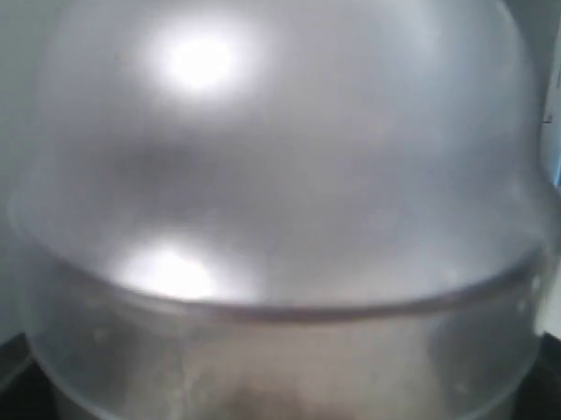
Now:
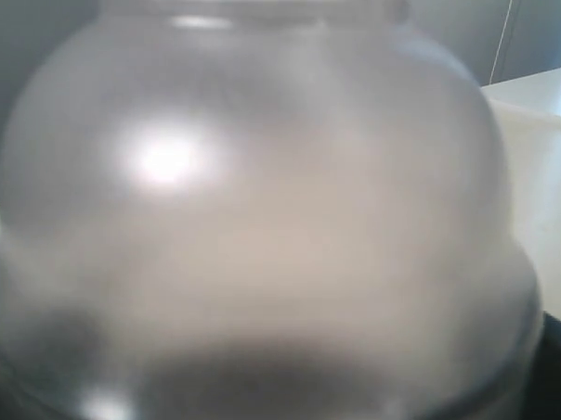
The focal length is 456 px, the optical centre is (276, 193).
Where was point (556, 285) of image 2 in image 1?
out of view
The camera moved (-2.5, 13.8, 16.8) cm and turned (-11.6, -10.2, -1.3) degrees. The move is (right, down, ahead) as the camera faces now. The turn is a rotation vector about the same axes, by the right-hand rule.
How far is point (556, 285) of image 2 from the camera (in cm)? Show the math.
In image 1: out of view, so can't triangulate
Estimated depth ≈ 32.9 cm
